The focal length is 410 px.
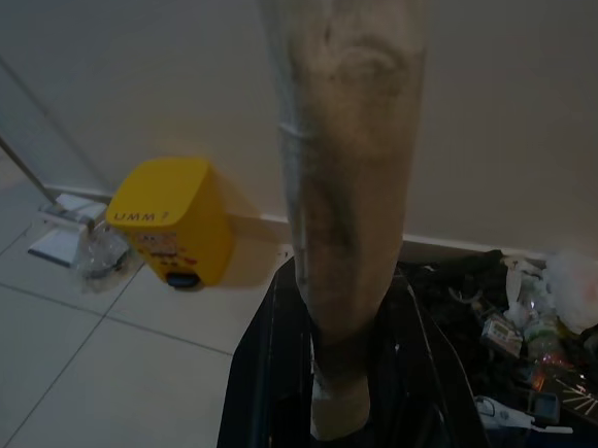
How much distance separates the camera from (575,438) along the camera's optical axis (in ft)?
2.069

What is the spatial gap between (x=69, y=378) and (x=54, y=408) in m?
0.067

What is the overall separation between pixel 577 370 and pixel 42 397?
1.096m

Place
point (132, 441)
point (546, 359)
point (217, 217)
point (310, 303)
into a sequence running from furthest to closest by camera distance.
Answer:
point (217, 217) > point (132, 441) > point (546, 359) > point (310, 303)

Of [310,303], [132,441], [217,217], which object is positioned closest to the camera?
[310,303]

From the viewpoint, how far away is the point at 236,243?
3.642 feet

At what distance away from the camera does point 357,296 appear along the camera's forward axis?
6.7 centimetres

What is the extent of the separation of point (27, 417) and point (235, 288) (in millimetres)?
532

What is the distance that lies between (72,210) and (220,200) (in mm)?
544

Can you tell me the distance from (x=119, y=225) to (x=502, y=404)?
82.8 centimetres

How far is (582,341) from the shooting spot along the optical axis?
0.691 metres

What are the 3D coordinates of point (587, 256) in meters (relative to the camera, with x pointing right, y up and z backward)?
(0.531, -0.061, -0.738)

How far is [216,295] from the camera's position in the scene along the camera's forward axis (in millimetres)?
1015

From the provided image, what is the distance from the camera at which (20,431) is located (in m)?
0.894

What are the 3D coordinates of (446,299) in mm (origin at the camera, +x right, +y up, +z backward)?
(290, -148, -796)

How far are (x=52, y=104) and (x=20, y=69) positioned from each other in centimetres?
9.6

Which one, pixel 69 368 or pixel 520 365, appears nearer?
pixel 520 365

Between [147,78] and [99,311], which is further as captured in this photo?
[99,311]

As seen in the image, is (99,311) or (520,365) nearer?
(520,365)

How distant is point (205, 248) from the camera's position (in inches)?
38.04

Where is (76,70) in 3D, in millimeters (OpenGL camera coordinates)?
(-488, 337, -913)

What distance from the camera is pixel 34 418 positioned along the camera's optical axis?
2.975 feet

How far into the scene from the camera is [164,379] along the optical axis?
35.29 inches
